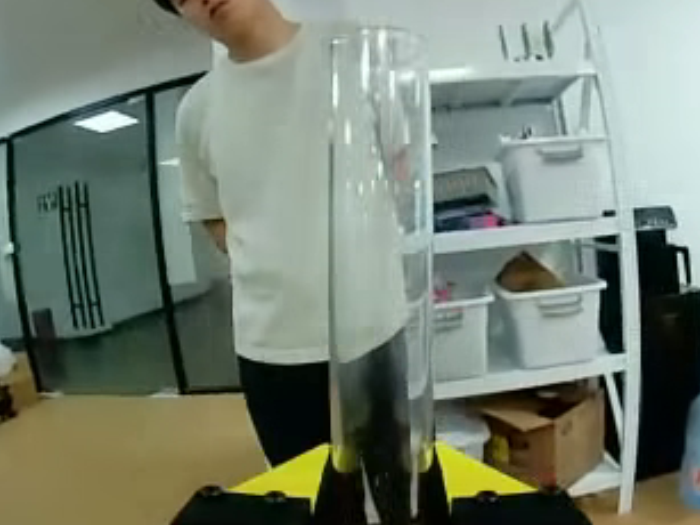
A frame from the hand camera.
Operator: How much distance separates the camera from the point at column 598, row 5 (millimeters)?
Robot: 1605 mm
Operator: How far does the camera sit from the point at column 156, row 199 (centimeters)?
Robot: 327.5 cm
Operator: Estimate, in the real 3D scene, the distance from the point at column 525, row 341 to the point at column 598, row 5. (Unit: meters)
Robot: 1.442 m
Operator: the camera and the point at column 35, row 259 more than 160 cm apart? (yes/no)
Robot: Yes
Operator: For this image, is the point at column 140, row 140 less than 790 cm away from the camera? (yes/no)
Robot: Yes
